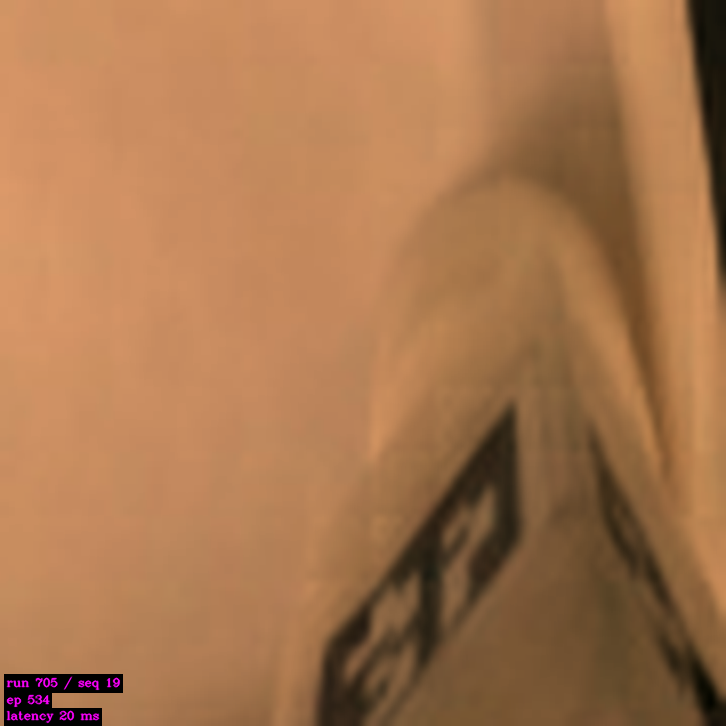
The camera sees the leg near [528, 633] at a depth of 0.080 m.
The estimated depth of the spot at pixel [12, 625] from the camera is 0.173 m.
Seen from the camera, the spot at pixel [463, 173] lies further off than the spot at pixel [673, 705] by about 0.077 m.
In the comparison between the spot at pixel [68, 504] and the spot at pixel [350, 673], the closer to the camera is the spot at pixel [350, 673].
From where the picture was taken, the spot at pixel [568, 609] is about 0.077 m away.
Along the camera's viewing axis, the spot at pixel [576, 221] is 0.155 m out.
